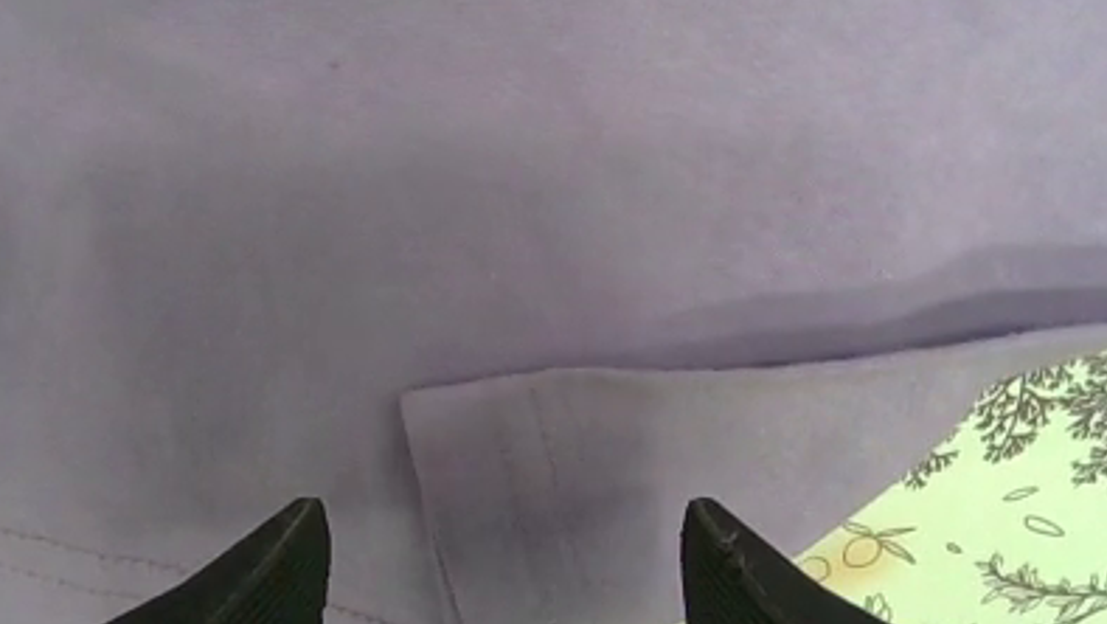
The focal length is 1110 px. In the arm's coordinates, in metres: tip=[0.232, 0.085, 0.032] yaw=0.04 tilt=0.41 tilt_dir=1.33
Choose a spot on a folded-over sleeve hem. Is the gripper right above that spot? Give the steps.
Folded-over sleeve hem: at (487, 456)
Going straight down, the gripper lands at: (488, 451)
Gap right in the image ≈ 0.000 m
Gap up in the image ≈ -0.001 m
Image right, in the arm's axes = (cos(yaw), sin(yaw)) = (cos(0.04), sin(0.04)) = (0.999, 0.040)
Image up, in the arm's axes = (-sin(yaw), cos(yaw)) = (-0.040, 0.999)
Move = gap right × image right + gap up × image up = 0.000 × (0.999, 0.040) + (-0.001) × (-0.040, 0.999) = (0.000, -0.001) m
New position = tip + move = (0.232, 0.085) + (0.000, -0.001) = (0.232, 0.084) m
Length of the move = √(0.000² + (-0.001)²) = 0.001 m
Lined up (within 0.02 m)? 0.001 < 0.02, so yes
